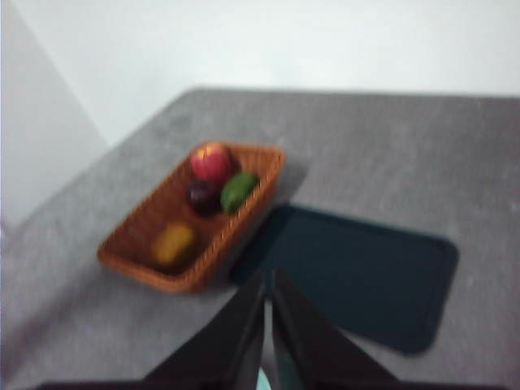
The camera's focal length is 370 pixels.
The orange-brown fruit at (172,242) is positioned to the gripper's left.
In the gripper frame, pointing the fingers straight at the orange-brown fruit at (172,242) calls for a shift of 0.134 m to the left and 0.183 m down.
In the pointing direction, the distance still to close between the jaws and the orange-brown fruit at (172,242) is 0.360 m.
